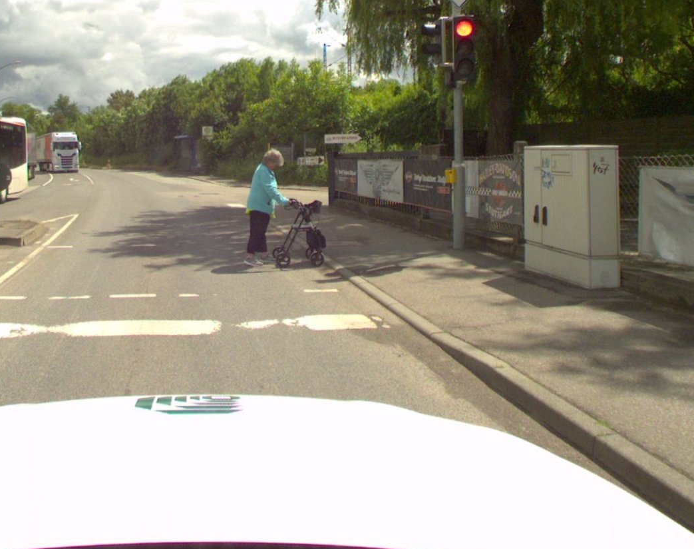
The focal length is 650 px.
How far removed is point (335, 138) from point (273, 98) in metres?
4.52

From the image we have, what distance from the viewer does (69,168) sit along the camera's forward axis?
57.6 metres

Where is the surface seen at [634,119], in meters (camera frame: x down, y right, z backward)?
(-4.26, 7.42, -19.45)

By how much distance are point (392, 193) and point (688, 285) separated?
715 centimetres

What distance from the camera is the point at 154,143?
212 feet

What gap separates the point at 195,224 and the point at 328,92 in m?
22.8

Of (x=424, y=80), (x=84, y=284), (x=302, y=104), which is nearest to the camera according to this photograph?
(x=84, y=284)

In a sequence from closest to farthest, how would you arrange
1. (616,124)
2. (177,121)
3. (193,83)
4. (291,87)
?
(616,124)
(291,87)
(193,83)
(177,121)

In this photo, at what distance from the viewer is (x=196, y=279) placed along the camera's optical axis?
7690 millimetres

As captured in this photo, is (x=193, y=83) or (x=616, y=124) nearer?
(x=616, y=124)

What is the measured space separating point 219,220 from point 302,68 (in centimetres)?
2198

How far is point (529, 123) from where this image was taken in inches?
873

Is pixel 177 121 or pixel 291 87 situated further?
pixel 177 121

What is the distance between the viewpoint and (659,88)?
21.9 meters

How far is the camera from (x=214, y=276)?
314 inches

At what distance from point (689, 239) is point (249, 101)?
3641 centimetres

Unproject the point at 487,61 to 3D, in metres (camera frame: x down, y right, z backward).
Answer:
(-5.74, 3.68, -18.43)

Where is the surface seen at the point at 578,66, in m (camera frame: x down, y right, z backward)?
(-6.19, 6.63, -20.81)

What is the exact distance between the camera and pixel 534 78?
21.5m

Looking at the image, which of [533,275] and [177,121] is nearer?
[533,275]

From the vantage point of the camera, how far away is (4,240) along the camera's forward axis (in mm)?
9702

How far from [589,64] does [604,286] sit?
12653mm

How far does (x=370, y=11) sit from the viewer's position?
54.1 feet
